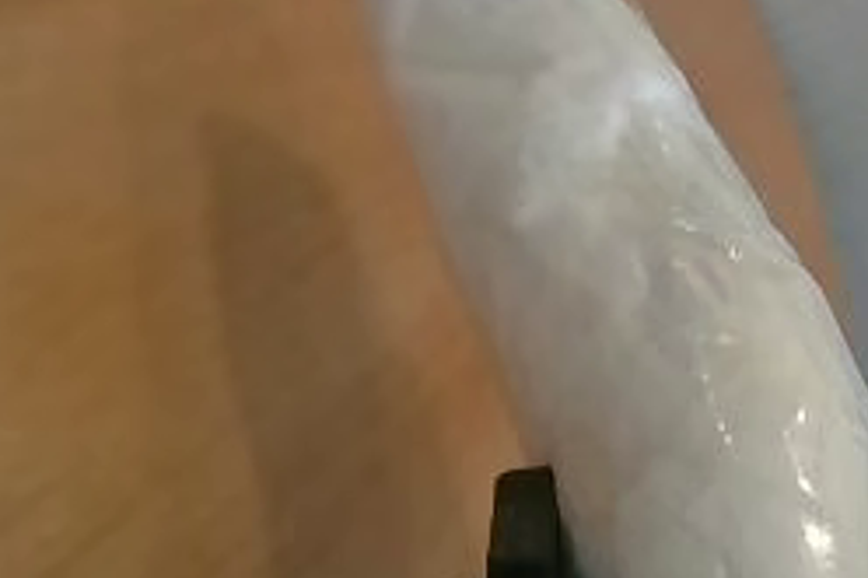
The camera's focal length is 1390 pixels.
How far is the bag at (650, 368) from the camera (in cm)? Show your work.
True span ≈ 4.2 cm
Opposite edges: (518, 416), (832, 304)
Apparent span = √((832 − 518)² + (416 − 304)²) = 333 px
Depth = focal length × true span / apparent span = 1390 × 4.2 / 333 = 17.5 cm
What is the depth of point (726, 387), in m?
0.160
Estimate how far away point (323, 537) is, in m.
0.209
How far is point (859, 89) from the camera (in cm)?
51.4
